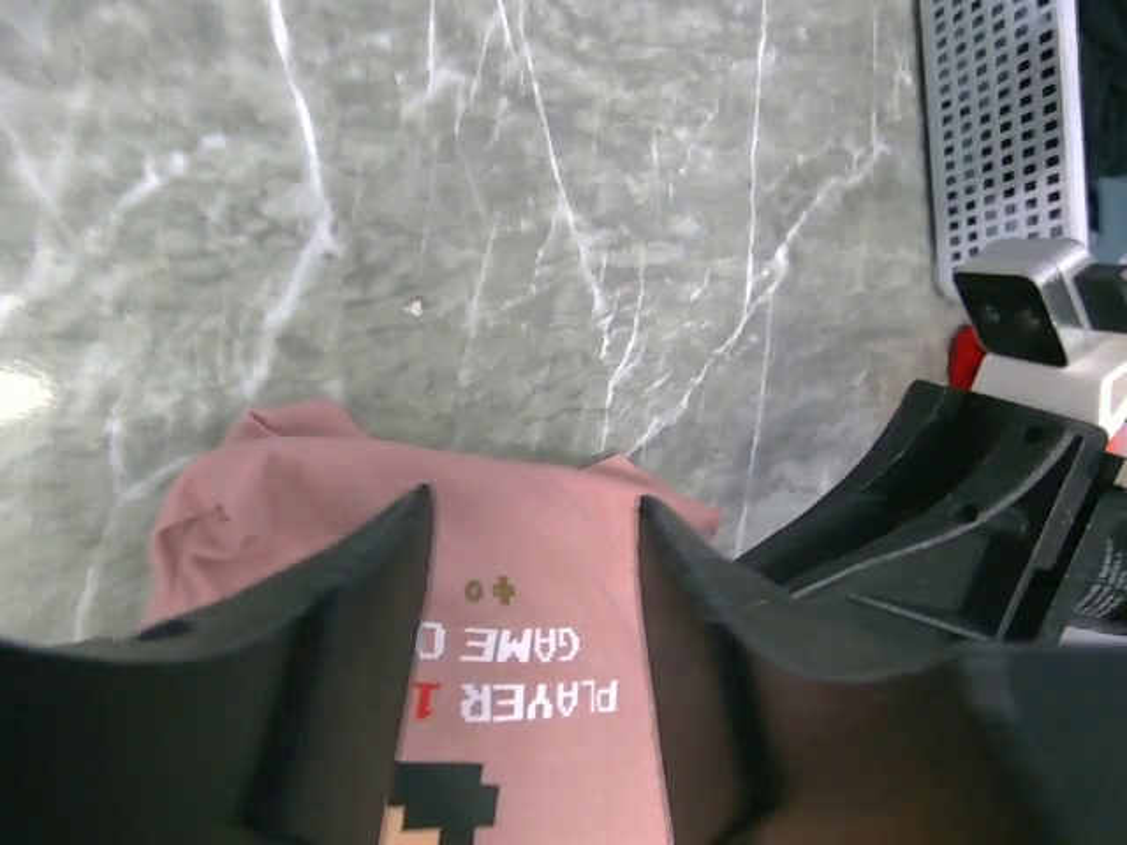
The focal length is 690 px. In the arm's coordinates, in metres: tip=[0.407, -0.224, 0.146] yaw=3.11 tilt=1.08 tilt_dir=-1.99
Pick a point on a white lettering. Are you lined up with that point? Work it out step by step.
White lettering: pixel (483, 646)
Spot straight below the gripper: (341, 494)
Gap right in the image ≈ 0.042 m
Gap up in the image ≈ -0.054 m
Image right, in the arm's axes = (cos(yaw), sin(yaw)) = (cos(3.11), sin(3.11)) = (-1.000, 0.032)
Image up, in the arm's axes = (-sin(yaw), cos(yaw)) = (-0.032, -1.000)
Move = gap right × image right + gap up × image up = 0.042 × (-1.000, 0.032) + (-0.054) × (-0.032, -1.000) = (-0.040, 0.055) m
Target = tip + move = (0.407, -0.224) + (-0.040, 0.055) = (0.367, -0.169) m
Length of the move = √((-0.040)² + 0.055²) = 0.068 m
Lined up (within 0.02 m)? 0.068 ≥ 0.02, so no
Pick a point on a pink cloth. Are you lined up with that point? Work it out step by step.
Pink cloth: pixel (530, 682)
Spot straight below the gripper: (341, 494)
Gap right in the image ≈ 0.062 m
Gap up in the image ≈ -0.069 m
Image right, in the arm's axes = (cos(yaw), sin(yaw)) = (cos(3.11), sin(3.11)) = (-1.000, 0.032)
Image up, in the arm's axes = (-sin(yaw), cos(yaw)) = (-0.032, -1.000)
Move = gap right × image right + gap up × image up = 0.062 × (-1.000, 0.032) + (-0.069) × (-0.032, -1.000) = (-0.060, 0.071) m
Target = tip + move = (0.407, -0.224) + (-0.060, 0.071) = (0.347, -0.153) m
Length of the move = √((-0.060)² + 0.071²) = 0.093 m
Lined up (within 0.02 m)? 0.093 ≥ 0.02, so no
